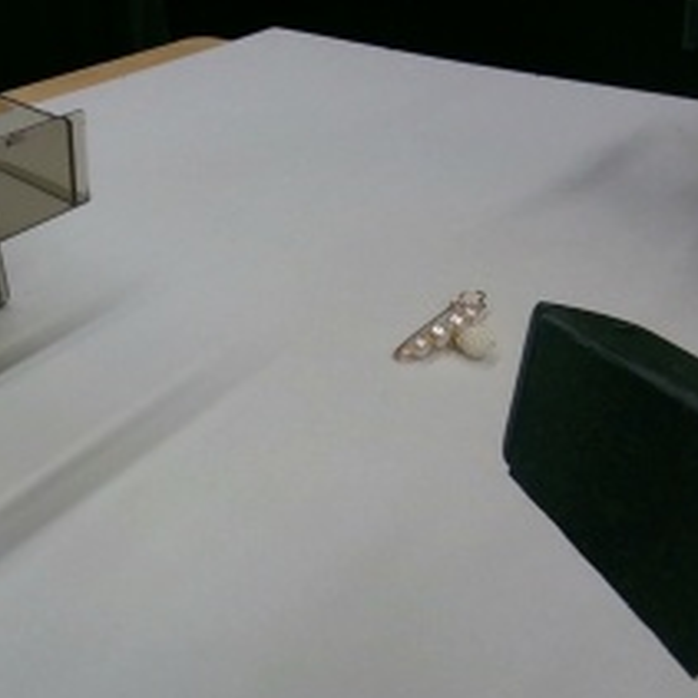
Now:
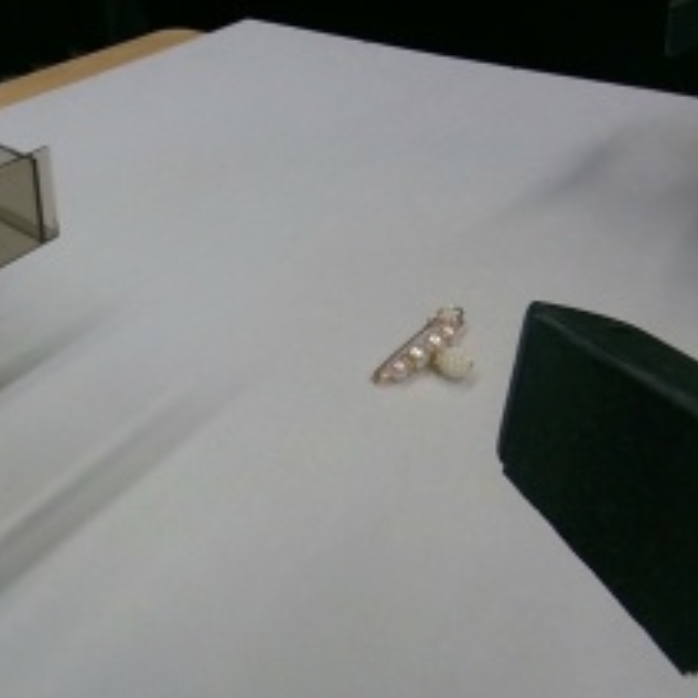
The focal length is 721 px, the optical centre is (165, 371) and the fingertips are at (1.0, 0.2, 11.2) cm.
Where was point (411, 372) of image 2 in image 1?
[433, 349]
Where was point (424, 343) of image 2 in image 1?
[446, 323]
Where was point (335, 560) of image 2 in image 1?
[354, 524]
